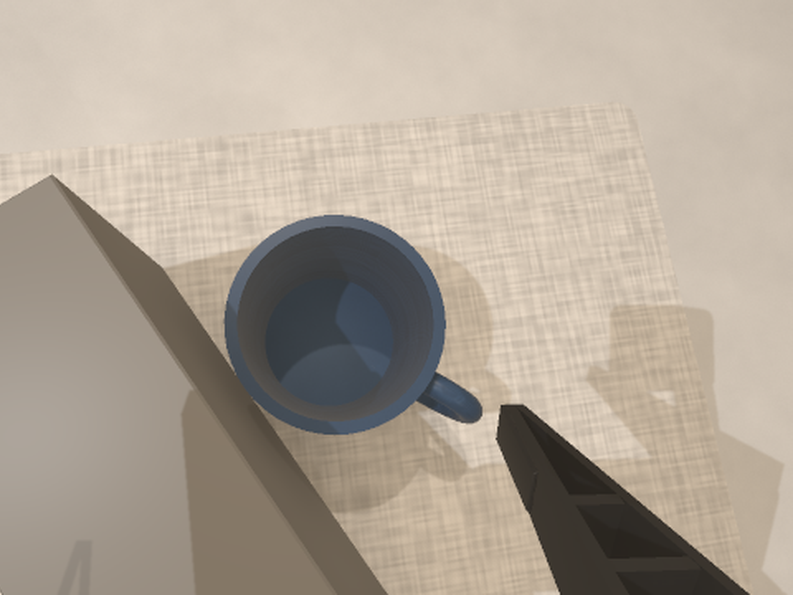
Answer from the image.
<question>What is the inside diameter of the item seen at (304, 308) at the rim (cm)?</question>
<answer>about 7.2 cm</answer>
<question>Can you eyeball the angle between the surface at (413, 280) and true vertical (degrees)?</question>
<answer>about 2 degrees</answer>
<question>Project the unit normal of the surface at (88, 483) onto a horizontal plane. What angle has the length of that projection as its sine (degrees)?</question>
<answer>about 0 degrees</answer>
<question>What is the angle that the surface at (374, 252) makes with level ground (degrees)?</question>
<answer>about 89 degrees</answer>
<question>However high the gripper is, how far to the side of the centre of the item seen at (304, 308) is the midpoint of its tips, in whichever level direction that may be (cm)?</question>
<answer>about 3.9 cm</answer>
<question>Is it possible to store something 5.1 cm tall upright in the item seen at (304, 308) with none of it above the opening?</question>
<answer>yes</answer>
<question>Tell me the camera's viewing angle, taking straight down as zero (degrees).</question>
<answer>about 14 degrees</answer>
